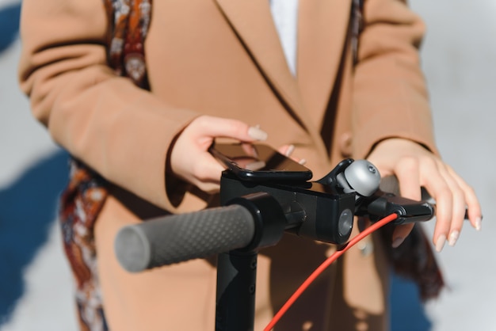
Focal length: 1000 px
Depth-wise, the black rubber grip or the brake lever: which comes first?

The black rubber grip.

Depth-wise, the spot at (289, 241) or the smartphone: which comes first?

The smartphone.

The spot at (142, 169) is how far from the camera? Roughly is fine.

42 inches.

Under 20 inches from the camera, the spot at (319, 1)? Return a boolean.

False

What's the z-distance of the spot at (295, 134) from the camera? Roughly is fine.

47 inches.

distance the black rubber grip at (184, 237) and the brake lever at (395, 207)
Roughly is fine.

10 inches.

Measure how far the smartphone at (259, 162) and the spot at (142, 169) are from each other. Roughly is fine.

7 inches.

How far does the spot at (319, 1) sit from the spot at (295, 134)? Roughly is fine.

6 inches.

